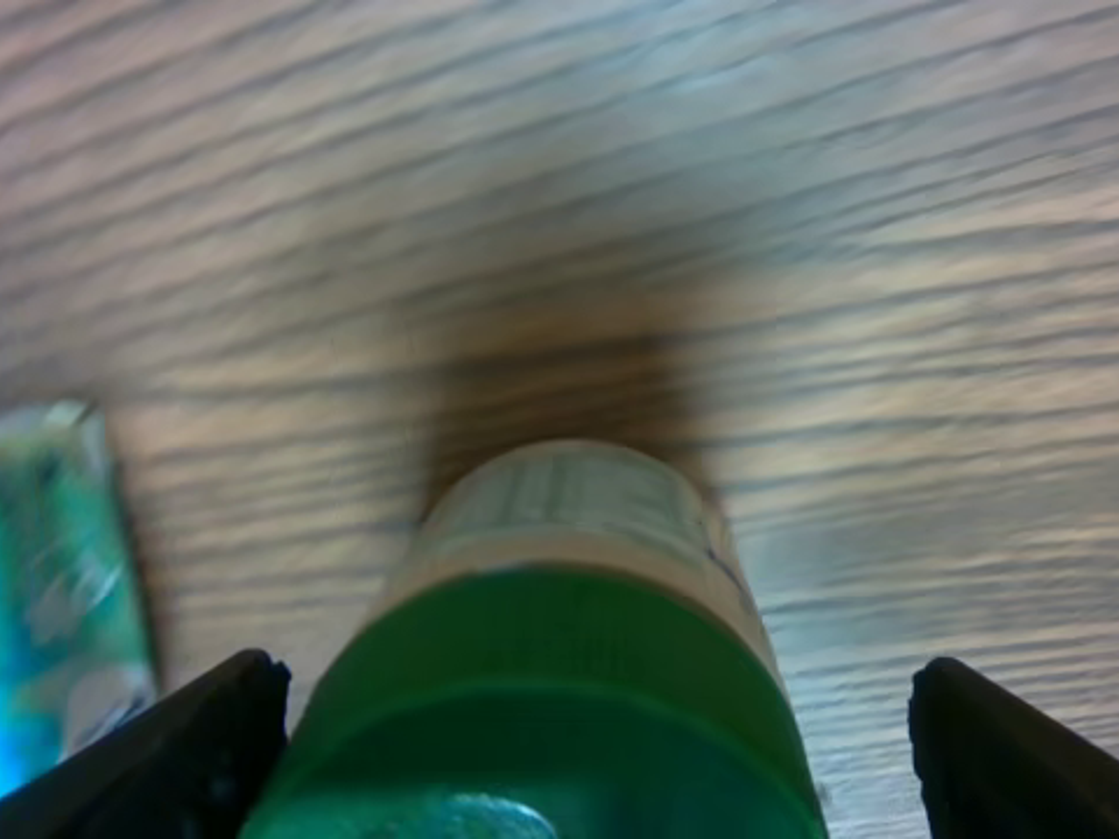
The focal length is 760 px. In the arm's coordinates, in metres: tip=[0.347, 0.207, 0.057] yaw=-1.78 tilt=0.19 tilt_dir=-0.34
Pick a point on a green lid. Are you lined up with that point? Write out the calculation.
Green lid: at (546, 707)
Where the gripper would land: (619, 693)
Offset right in the image ≈ -0.007 m
Offset up in the image ≈ 0.013 m
Image right, in the arm's axes = (cos(yaw), sin(yaw)) = (cos(-1.78), sin(-1.78)) = (-0.208, -0.978)
Image up, in the arm's axes = (-sin(yaw), cos(yaw)) = (0.978, -0.208)
Move = offset right · image right + offset up · image up = -0.007 · (-0.208, -0.978) + 0.013 · (0.978, -0.208) = (0.014, 0.004) m
Goal = tip + move = (0.347, 0.207) + (0.014, 0.004) = (0.361, 0.211) m
Distance to move = √(0.014² + 0.004²) = 0.015 m
Lined up (within 0.02 m)? 0.015 < 0.02, so yes
